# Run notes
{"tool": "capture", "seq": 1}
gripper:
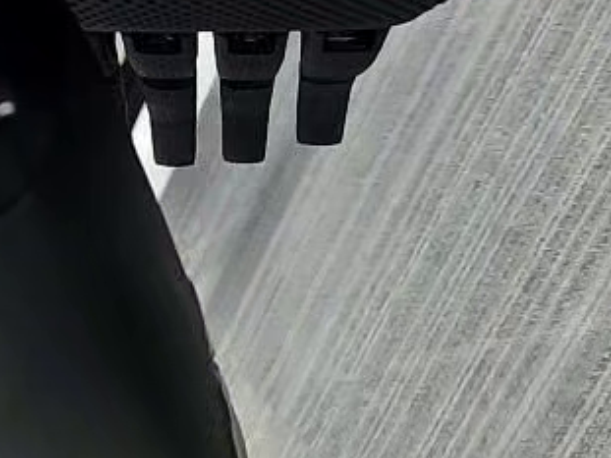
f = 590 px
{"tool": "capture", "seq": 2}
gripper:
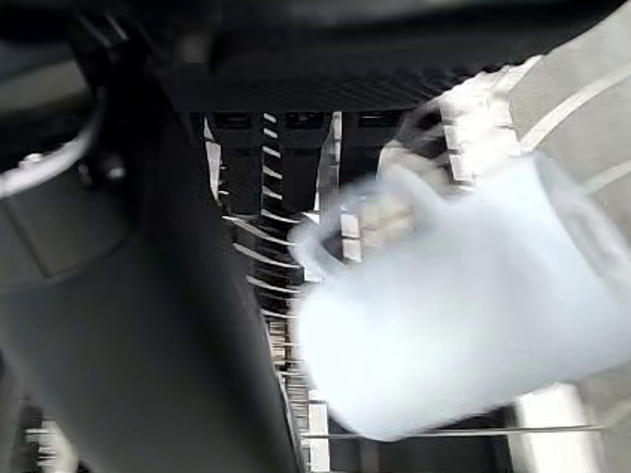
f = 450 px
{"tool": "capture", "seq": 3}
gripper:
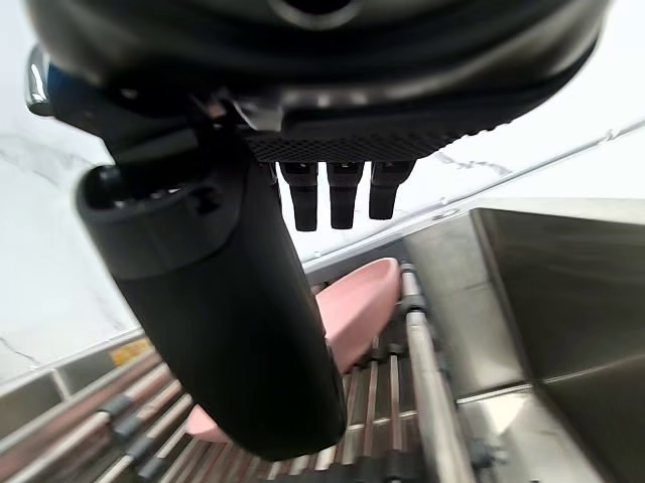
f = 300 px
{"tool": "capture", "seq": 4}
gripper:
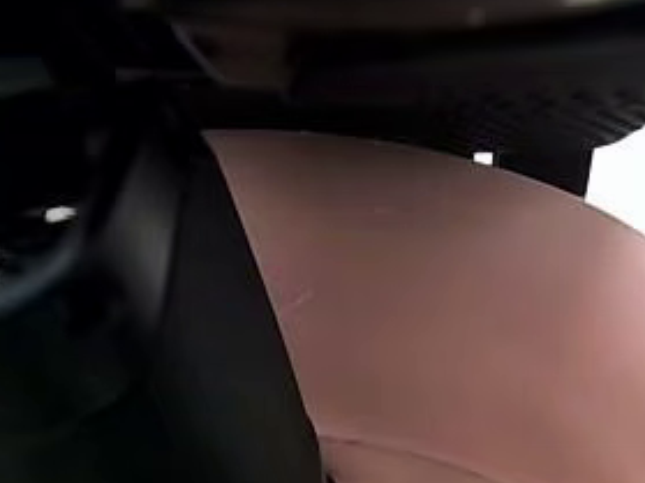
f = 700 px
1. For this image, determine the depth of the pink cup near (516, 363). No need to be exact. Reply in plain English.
About 90 mm from the camera.
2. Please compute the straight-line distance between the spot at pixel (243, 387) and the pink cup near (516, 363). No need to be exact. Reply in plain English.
I'd say 43 mm.
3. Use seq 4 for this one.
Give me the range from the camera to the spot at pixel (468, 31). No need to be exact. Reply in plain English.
It's roughly 56 mm from the lens.
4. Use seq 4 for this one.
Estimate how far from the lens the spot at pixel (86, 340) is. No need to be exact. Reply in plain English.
52 mm, roughly.
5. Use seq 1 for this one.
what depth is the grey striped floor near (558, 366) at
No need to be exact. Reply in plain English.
Around 637 mm.
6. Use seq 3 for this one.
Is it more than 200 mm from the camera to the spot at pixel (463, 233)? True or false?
true
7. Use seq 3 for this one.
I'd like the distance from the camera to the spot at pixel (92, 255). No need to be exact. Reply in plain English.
About 591 mm from the camera.
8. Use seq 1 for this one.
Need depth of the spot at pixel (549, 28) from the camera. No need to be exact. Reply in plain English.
It's roughly 715 mm from the lens.
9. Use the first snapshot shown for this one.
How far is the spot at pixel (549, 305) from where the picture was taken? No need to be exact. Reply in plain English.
It's roughly 655 mm from the lens.
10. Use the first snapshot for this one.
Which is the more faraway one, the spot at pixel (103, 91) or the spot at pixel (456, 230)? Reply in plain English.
I'd go with the spot at pixel (456, 230).
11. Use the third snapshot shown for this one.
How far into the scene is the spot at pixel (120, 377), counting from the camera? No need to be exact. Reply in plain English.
260 mm or so.
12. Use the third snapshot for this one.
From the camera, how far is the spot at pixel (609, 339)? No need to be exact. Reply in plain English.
The camera is 172 mm from the spot at pixel (609, 339).
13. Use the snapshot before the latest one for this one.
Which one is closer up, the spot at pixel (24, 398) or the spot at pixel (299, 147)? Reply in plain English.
The spot at pixel (299, 147) is closer.
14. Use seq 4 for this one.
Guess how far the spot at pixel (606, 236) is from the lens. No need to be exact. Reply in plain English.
90 mm from the camera.
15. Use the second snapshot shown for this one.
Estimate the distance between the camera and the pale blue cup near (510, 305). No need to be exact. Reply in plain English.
Close to 157 mm.
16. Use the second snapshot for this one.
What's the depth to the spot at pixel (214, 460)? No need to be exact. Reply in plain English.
Somewhere near 78 mm.
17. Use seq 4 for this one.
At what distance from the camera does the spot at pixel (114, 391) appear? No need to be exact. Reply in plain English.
53 mm, roughly.
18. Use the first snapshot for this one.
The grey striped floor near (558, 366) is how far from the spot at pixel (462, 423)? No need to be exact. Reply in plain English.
Somewhere around 119 mm.
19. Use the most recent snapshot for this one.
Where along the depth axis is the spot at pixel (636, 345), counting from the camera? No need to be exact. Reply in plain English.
About 95 mm.
